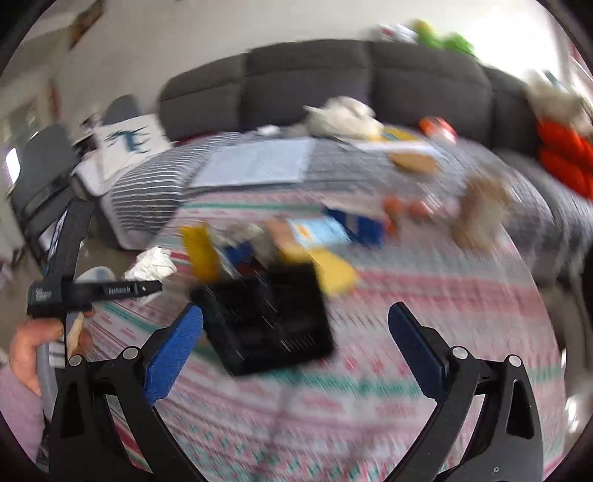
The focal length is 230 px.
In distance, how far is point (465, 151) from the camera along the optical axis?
0.55 meters

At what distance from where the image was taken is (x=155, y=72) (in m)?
0.99

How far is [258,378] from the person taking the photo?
0.680 ft

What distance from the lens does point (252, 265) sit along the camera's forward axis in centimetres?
27.4

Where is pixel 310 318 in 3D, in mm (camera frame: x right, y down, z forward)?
(12, 69, 202)

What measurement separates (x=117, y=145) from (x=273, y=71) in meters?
0.79

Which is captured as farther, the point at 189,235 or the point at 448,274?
the point at 448,274

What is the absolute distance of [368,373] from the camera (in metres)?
0.20

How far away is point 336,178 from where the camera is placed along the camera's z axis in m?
0.48

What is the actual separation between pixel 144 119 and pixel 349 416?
4.455 feet

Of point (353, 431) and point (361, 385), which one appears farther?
point (361, 385)

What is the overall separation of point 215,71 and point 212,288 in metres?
1.20

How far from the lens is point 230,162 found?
0.58 meters

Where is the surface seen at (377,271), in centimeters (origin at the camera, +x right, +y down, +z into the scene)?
(11.2, 4.0, 30.4)

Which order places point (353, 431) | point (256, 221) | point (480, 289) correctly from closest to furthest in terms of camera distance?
point (353, 431) < point (480, 289) < point (256, 221)

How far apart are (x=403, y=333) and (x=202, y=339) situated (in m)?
0.24

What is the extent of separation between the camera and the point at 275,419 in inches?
6.65
